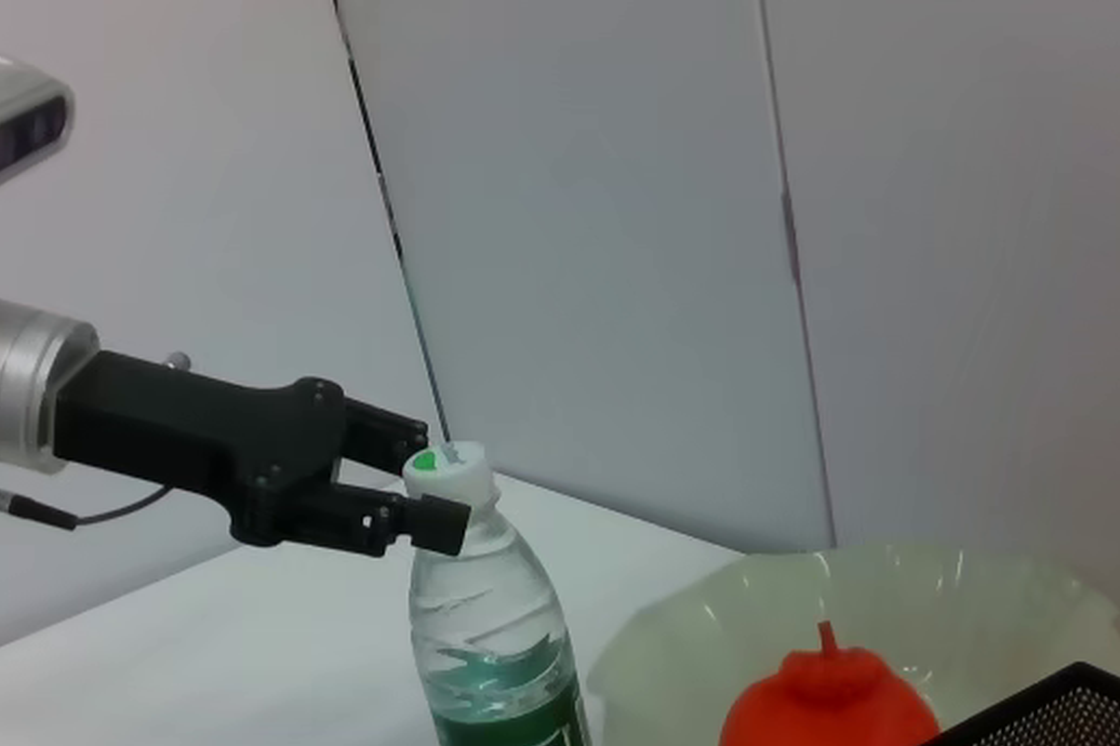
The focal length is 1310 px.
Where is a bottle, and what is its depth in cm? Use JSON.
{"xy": [502, 716], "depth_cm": 48.2}
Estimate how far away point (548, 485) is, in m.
0.958
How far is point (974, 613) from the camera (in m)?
0.594
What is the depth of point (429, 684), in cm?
49.0
